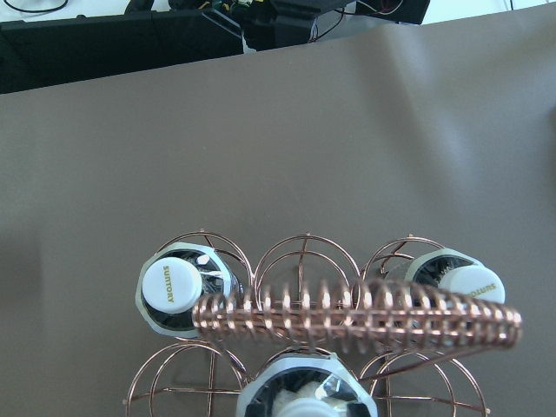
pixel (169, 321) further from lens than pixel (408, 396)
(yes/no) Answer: no
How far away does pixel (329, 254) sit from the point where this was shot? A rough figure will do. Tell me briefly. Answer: Around 17 in.
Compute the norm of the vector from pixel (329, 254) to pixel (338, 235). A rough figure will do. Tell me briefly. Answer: approx 1 in
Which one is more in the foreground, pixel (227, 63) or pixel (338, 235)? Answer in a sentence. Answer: Pixel (338, 235) is in front.
